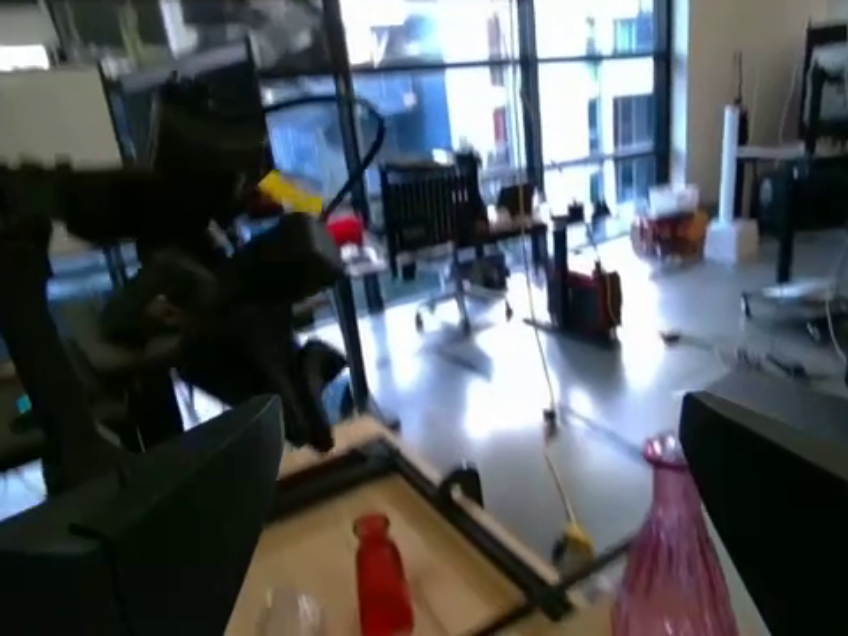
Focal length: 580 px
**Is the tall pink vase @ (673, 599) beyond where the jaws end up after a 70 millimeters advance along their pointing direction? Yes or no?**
Yes

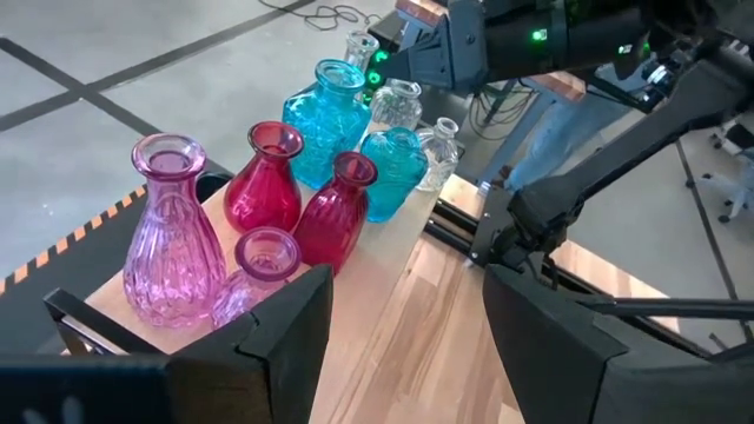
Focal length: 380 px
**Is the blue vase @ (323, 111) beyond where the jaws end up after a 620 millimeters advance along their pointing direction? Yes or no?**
No

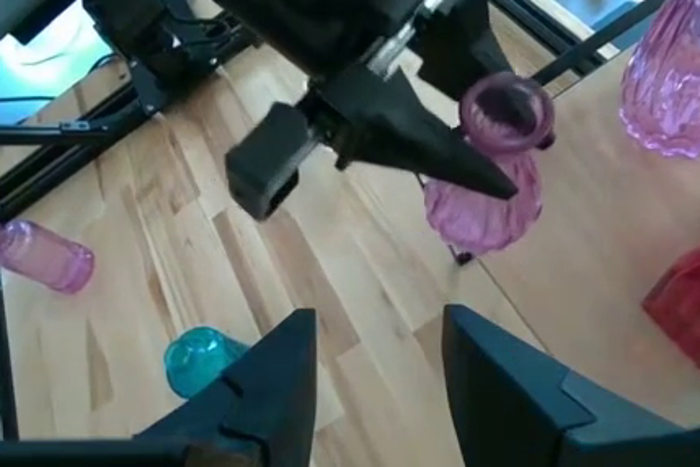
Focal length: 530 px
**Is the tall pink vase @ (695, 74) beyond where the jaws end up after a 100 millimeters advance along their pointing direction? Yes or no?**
Yes

